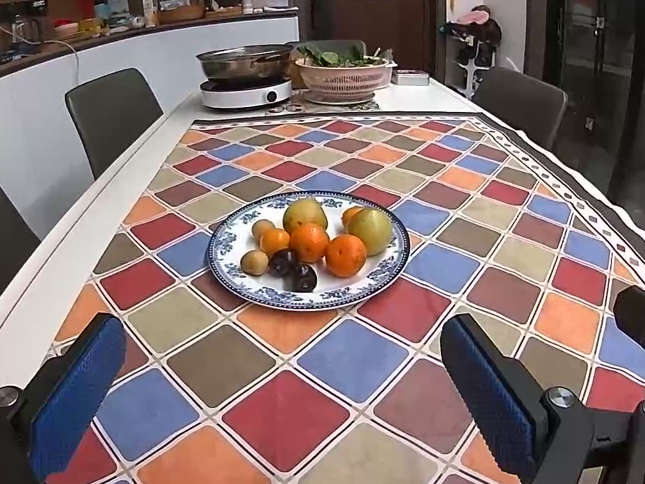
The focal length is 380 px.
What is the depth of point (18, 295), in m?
0.370
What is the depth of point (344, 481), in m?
0.198
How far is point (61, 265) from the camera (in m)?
0.422
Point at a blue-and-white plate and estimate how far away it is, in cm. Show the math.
Pixel: (233, 236)
Endpoints: (207, 254), (409, 247)
Span in pixels = √((409 - 207)² + (254 - 247)²) = 202 px
Actual span ≈ 21.7 cm
Distance from the camera = focal length · actual span / span in pixels = 380 · 21.7 / 202 = 40.8 cm
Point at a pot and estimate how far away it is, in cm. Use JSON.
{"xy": [244, 65], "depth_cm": 90.9}
